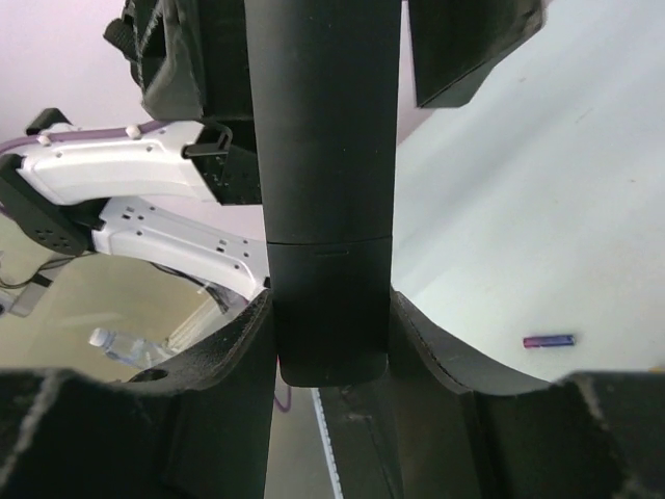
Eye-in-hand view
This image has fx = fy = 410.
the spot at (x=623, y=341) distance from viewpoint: 33.9 cm
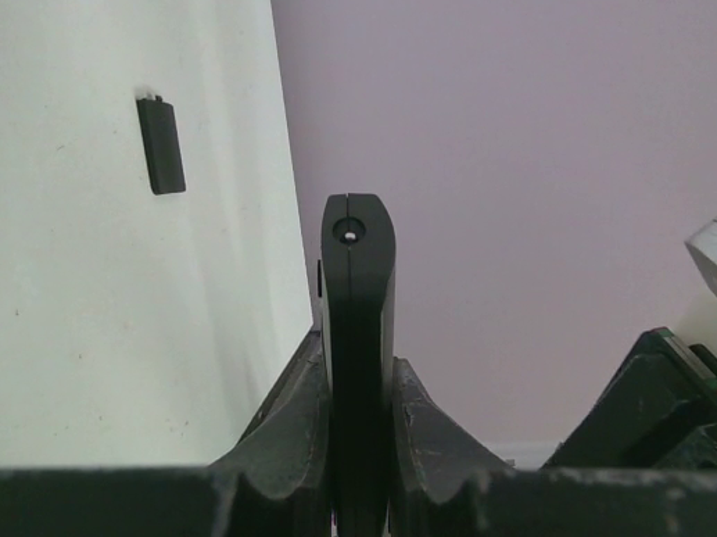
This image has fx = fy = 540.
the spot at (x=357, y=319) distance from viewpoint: 8.6 cm
